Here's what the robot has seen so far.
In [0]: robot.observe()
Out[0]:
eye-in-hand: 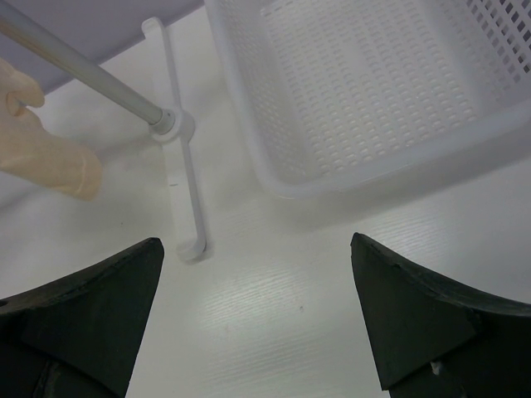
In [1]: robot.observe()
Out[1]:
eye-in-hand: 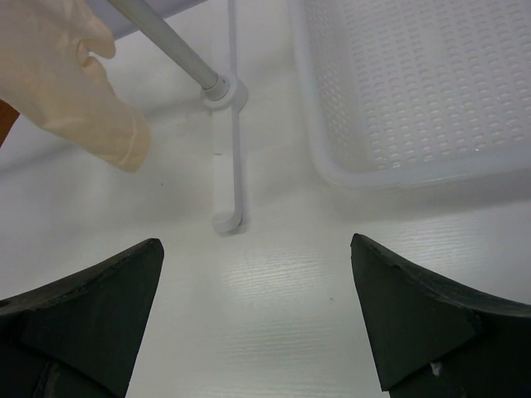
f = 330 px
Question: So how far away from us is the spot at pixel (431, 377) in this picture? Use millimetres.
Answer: 78

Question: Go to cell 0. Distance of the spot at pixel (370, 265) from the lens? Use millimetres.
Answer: 121

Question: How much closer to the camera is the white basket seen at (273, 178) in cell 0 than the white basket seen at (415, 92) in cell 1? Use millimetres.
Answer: 76

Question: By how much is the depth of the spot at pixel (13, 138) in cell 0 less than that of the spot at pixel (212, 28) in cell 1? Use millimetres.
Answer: 145

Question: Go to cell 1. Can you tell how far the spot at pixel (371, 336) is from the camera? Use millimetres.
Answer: 122

